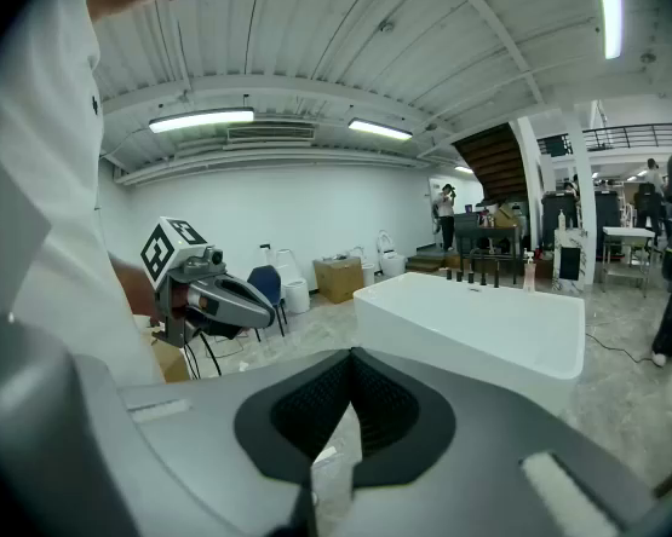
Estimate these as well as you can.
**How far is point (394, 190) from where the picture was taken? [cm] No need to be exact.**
411 centimeters

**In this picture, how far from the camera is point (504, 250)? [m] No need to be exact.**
2.57 meters

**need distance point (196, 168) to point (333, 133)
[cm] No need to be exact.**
246 centimeters

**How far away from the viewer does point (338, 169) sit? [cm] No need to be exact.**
353 centimeters

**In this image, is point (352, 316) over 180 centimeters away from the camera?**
Yep

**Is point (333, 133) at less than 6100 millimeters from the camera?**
Yep

